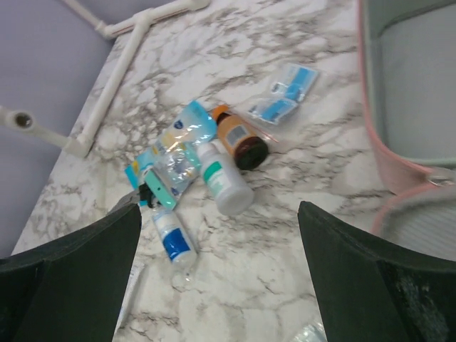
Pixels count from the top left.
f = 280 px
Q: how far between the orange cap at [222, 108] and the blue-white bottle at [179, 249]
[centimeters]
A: approx. 19.3 centimeters
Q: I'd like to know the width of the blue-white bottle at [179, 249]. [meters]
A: approx. 0.031 meters
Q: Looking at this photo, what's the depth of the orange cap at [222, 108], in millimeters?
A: approx. 384 millimeters
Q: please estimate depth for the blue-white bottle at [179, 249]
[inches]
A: approx. 13.3 inches
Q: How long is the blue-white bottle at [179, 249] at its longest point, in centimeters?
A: approx. 9.2 centimeters
